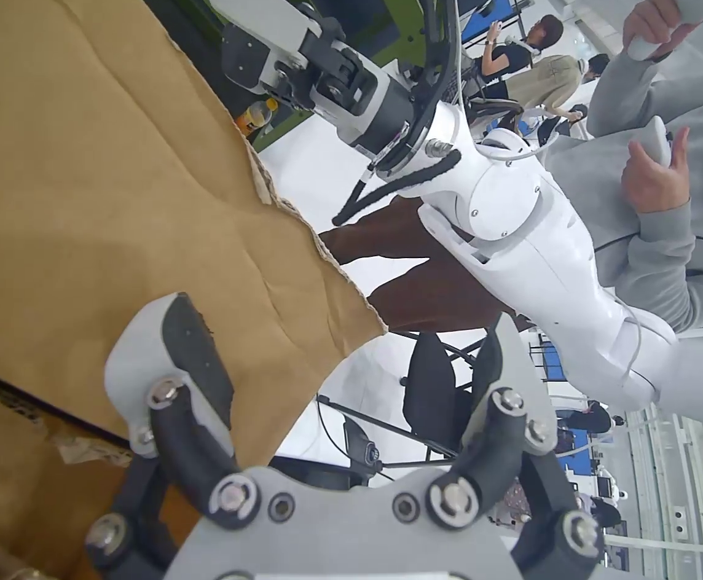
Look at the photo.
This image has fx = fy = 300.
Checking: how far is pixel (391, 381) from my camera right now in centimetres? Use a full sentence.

From where the picture was taken, pixel (391, 381) is about 169.1 cm away.

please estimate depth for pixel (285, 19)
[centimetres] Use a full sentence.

Measured from the camera, pixel (285, 19) is 16.7 cm away.

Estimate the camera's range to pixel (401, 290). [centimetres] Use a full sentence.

The distance from the camera to pixel (401, 290) is 76.1 cm.

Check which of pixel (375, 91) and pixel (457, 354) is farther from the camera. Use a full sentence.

Of pixel (375, 91) and pixel (457, 354), the one farther from the camera is pixel (457, 354).

